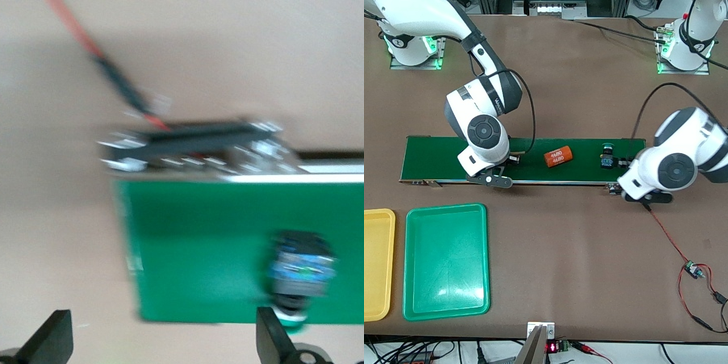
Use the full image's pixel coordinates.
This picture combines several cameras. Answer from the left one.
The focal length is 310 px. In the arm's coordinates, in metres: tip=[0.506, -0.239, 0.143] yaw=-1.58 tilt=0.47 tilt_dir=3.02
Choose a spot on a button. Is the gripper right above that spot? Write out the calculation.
Button: pixel (300, 270)
Spot straight below the gripper: (177, 222)
Error right in the picture ≈ 0.093 m
Error up in the picture ≈ -0.034 m
Picture right, in the arm's axes = (cos(yaw), sin(yaw)) = (cos(-1.58), sin(-1.58)) = (-0.009, -1.000)
Picture up, in the arm's axes = (-sin(yaw), cos(yaw)) = (1.000, -0.009)
Move = error right · picture right + error up · picture up = 0.093 · (-0.009, -1.000) + (-0.034) · (1.000, -0.009) = (-0.035, -0.093) m
New position = tip + move = (0.506, -0.239) + (-0.035, -0.093) = (0.471, -0.332) m
Length of the move = √((-0.035)² + (-0.093)²) = 0.099 m
Lined up (within 0.02 m)? 0.099 ≥ 0.02, so no
